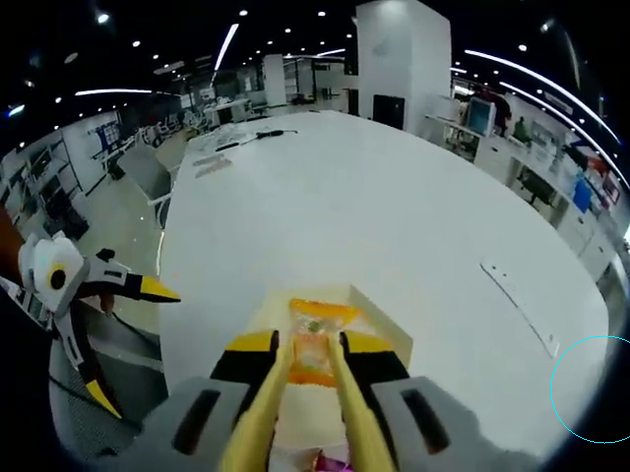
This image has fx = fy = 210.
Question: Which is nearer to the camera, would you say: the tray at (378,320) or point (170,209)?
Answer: tray at (378,320)

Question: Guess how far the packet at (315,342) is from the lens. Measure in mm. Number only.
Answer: 120

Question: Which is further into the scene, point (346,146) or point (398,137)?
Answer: point (398,137)

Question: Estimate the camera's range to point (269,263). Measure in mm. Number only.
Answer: 349

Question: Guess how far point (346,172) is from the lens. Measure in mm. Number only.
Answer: 582

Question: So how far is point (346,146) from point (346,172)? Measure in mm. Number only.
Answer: 247

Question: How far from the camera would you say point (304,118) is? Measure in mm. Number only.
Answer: 1240

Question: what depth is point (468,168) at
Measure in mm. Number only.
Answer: 646

